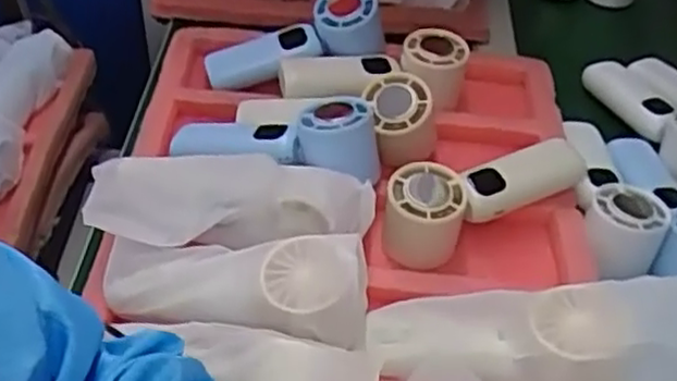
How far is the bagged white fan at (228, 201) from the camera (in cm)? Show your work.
Opposite edges: (86, 201), (375, 201)
True span ≈ 19.1 cm
Apparent span = 375 - 86 = 289 px
Focal length ≈ 760 px
Distance = focal length · true span / apparent span = 760 · 19.1 / 289 = 50.2 cm
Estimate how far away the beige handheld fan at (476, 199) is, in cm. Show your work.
Opposite edges: (383, 251), (568, 142)
True span ≈ 15.8 cm
Apparent span = √((568 - 383)² + (251 - 142)²) = 215 px
Distance = focal length · true span / apparent span = 760 · 15.8 / 215 = 55.9 cm
